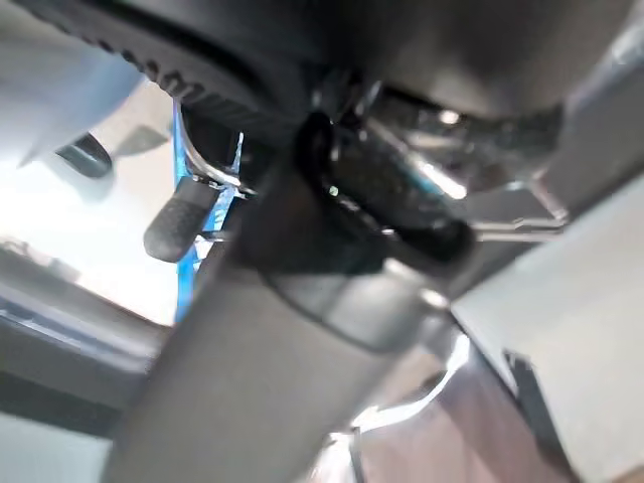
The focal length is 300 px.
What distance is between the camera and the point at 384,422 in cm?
87.6

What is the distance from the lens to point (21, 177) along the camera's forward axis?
1.592 feet

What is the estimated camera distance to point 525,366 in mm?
525

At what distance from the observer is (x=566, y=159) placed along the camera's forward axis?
19.78 inches

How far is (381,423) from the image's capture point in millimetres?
878

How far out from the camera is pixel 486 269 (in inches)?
25.07

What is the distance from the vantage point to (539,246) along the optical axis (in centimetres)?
62.5

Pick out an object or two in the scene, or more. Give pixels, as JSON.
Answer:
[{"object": "metal handle", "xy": [213, 173]}]
